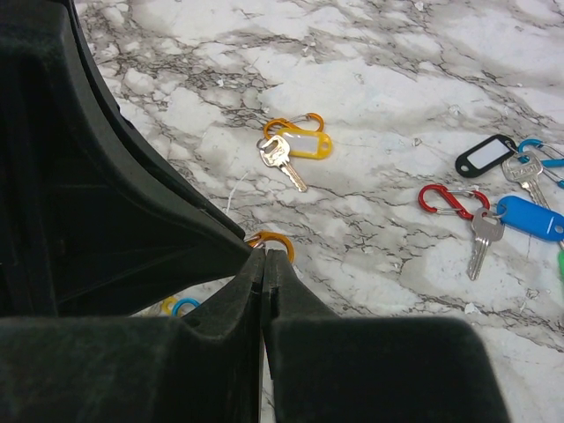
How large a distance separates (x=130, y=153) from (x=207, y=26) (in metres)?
0.30

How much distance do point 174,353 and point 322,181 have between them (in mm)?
255

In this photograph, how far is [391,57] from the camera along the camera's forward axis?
1.031 feet

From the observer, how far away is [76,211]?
9.5 centimetres

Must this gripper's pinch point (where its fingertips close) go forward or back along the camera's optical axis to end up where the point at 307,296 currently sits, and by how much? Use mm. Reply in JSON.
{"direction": "back", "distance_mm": 57}

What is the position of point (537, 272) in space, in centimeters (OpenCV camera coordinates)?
(17.7, 4.2, 23.9)

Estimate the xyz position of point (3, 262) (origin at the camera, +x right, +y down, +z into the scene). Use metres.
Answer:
(-0.063, 0.011, 0.077)

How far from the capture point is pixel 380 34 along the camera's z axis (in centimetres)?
32.5

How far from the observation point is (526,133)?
0.28 m

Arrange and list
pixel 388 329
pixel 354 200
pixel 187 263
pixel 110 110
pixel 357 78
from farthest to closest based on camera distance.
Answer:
pixel 357 78
pixel 354 200
pixel 187 263
pixel 110 110
pixel 388 329

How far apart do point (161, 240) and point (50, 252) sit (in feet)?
0.12

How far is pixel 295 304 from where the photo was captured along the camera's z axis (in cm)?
8.6

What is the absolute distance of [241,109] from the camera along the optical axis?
313mm

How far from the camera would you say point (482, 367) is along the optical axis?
0.03 meters

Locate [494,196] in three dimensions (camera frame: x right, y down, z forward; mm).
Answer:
(160, -13, 260)

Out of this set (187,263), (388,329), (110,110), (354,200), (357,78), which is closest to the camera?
(388,329)

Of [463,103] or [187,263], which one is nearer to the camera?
[187,263]

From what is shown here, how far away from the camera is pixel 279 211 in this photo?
275mm

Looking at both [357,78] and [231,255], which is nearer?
[231,255]

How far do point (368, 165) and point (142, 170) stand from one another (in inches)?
8.29

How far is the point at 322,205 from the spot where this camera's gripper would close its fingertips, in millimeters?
132

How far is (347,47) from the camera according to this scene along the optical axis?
324 millimetres

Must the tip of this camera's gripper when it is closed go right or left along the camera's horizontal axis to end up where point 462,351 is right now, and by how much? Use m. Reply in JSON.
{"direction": "right", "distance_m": 0.024}

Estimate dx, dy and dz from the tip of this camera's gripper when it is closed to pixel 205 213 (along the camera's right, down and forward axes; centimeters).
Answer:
(-2.3, -1.8, -1.5)

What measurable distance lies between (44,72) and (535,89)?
1.145 ft

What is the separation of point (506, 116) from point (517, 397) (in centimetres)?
20.9

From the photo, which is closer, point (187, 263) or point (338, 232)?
point (187, 263)
